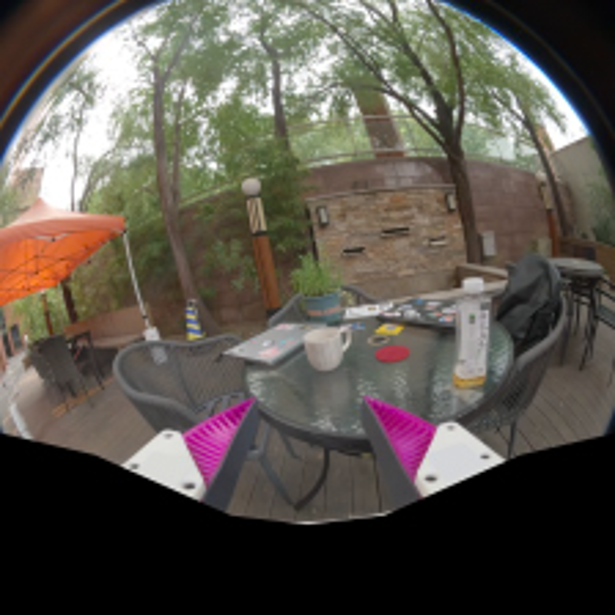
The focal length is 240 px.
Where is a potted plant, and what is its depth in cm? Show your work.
Position in the image: (319, 284)
Edge pixels: (298, 291), (339, 288)
Size in pixels = sqrt((339 - 298)**2 + (291 - 288)**2) = 41 px
Real size ~ 15.5 cm
Distance = focal length * real size / size in pixels = 240 * 15.5 / 41 = 90.7 cm
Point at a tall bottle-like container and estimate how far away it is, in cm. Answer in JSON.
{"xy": [473, 308], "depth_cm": 34.7}
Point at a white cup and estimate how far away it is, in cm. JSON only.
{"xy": [325, 350], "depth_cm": 53.0}
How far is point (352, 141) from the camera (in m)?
3.098
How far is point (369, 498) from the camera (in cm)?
91.4
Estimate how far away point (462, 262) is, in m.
3.288
